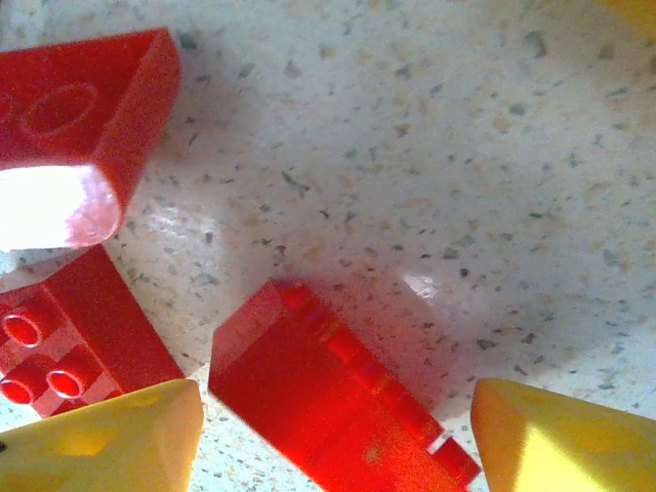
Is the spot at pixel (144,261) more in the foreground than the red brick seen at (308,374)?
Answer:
no
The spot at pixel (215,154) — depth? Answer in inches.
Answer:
3.4 in
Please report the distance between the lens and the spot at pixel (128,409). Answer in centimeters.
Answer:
7.4 cm
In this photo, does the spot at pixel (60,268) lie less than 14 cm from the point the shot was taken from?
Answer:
yes
